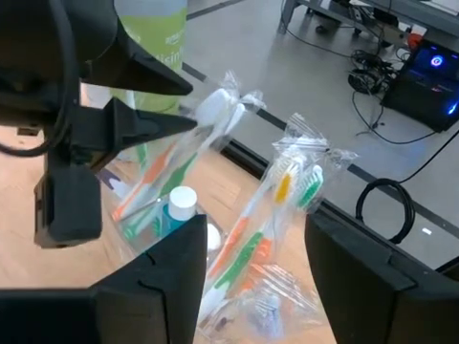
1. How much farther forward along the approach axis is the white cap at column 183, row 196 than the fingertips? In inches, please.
5.3 in or so.
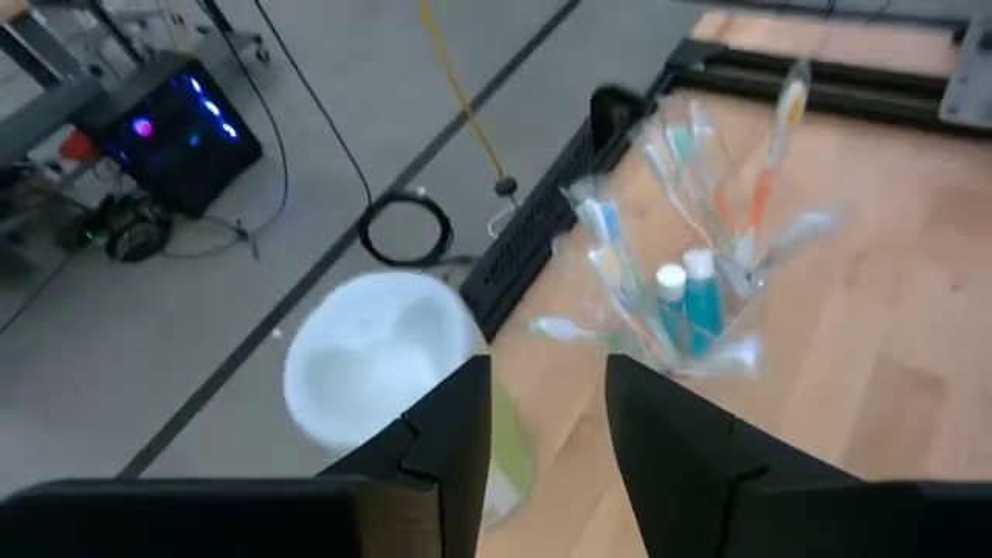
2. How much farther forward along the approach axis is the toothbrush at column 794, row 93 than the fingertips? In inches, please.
11.8 in or so.
